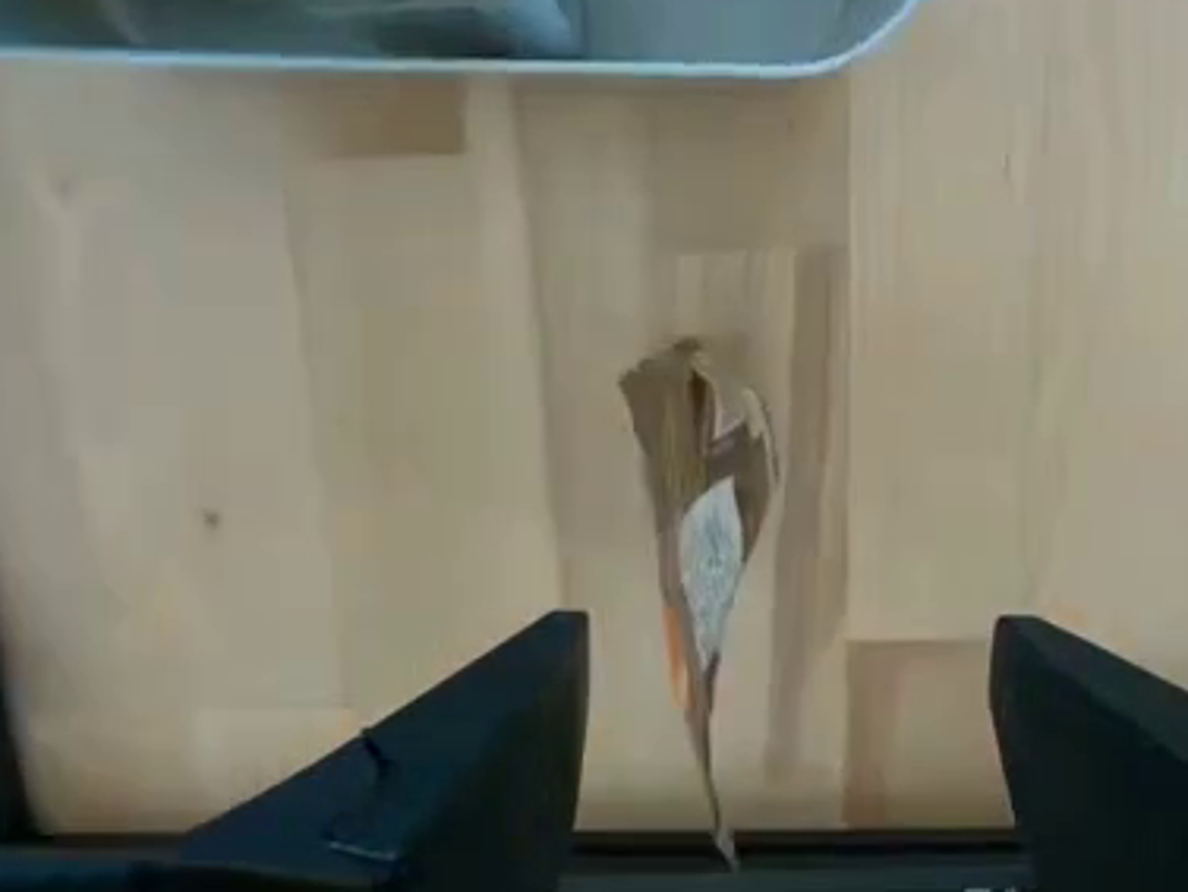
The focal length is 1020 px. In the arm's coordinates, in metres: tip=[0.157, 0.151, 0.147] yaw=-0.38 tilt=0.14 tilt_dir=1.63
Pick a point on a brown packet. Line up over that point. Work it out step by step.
Brown packet: at (716, 464)
Going straight down, the gripper lands at: (771, 423)
Error right in the picture ≈ -0.012 m
Error up in the picture ≈ 0.000 m
Picture right, in the arm's axes = (cos(yaw), sin(yaw)) = (cos(-0.38), sin(-0.38)) = (0.929, -0.371)
Picture up, in the arm's axes = (-sin(yaw), cos(yaw)) = (0.371, 0.929)
Move = error right × picture right + error up × picture up = -0.012 × (0.929, -0.371) + 0.000 × (0.371, 0.929) = (-0.011, 0.004) m
New position = tip + move = (0.157, 0.151) + (-0.011, 0.004) = (0.146, 0.155) m
Length of the move = √((-0.011)² + 0.004²) = 0.012 m
Lined up to begin with (within 0.02 m)? 0.012 < 0.02, so yes
